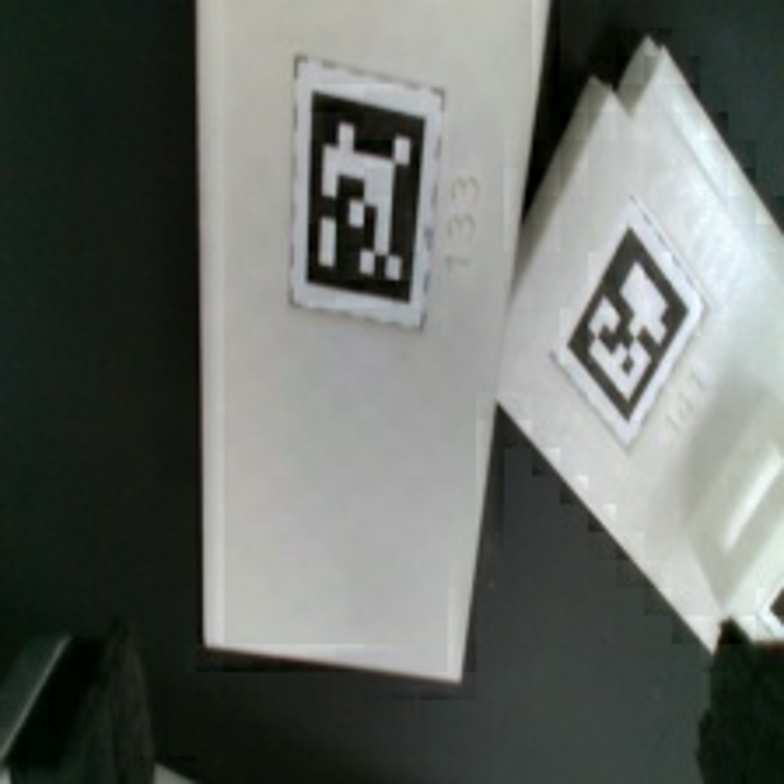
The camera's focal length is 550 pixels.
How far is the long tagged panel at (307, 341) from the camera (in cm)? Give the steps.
Physical size ≈ 5.7 cm
Edge pixels: (201, 341), (498, 341)
Apparent size = 498 − 201 = 297 px
Distance from the camera = focal length × physical size / apparent size = 550 × 5.7 / 297 = 10.6 cm
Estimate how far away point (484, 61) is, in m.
0.09
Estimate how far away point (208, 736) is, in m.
0.17
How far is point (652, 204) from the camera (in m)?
0.12
